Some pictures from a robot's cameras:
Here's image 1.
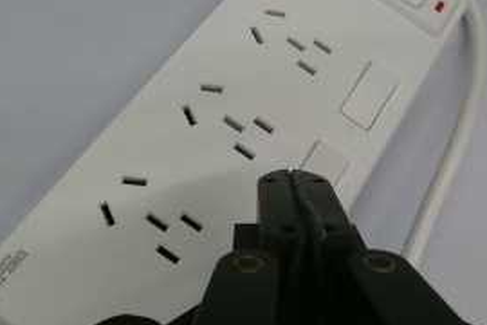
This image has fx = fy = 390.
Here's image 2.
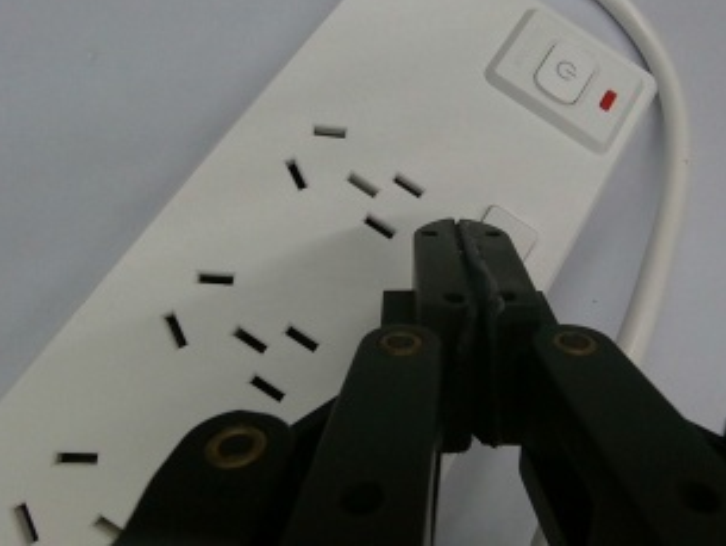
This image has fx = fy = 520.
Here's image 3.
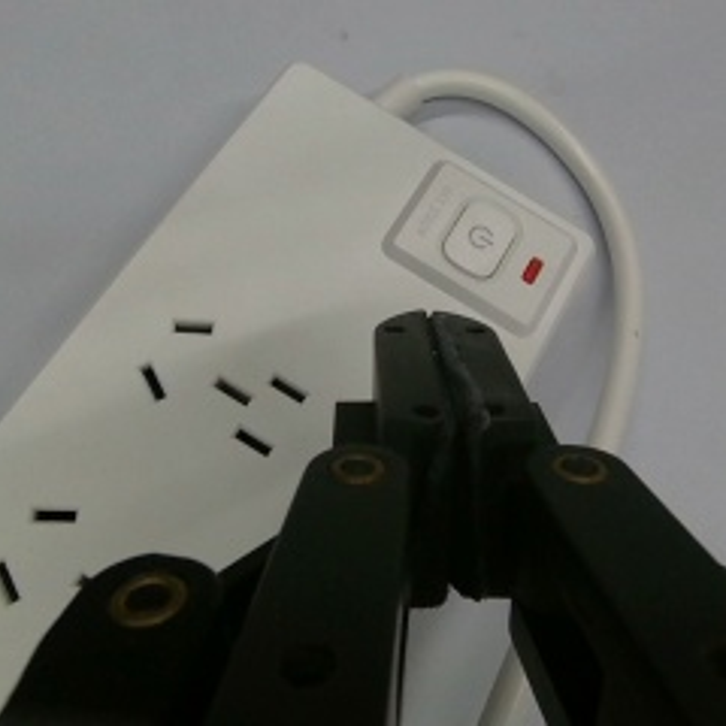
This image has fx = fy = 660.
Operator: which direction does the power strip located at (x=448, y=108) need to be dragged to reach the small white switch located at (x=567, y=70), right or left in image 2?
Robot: right
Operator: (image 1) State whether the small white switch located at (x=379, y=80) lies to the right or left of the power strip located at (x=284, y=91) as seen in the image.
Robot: right
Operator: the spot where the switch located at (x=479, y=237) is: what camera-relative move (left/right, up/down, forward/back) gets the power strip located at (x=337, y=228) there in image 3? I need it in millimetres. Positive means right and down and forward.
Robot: 32, 2, 2
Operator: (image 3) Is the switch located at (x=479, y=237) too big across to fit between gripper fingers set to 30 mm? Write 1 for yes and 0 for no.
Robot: 0
